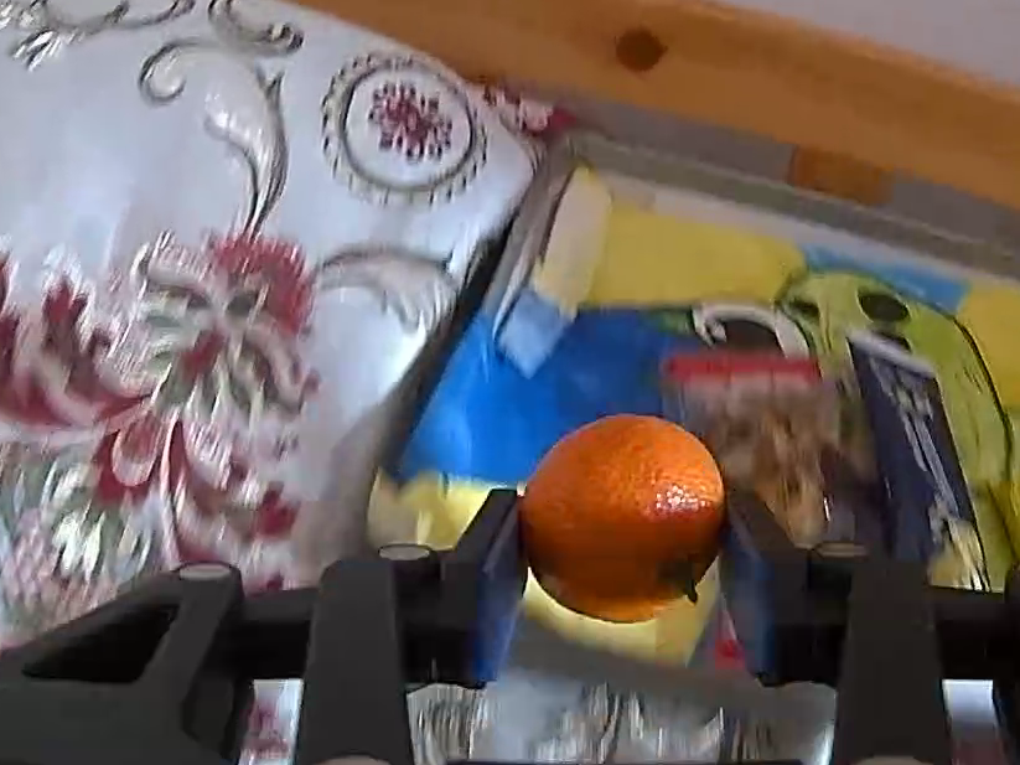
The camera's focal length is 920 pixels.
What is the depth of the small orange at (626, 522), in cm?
14.9
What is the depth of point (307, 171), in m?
0.30
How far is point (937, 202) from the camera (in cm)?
43.4
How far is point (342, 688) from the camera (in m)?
0.07
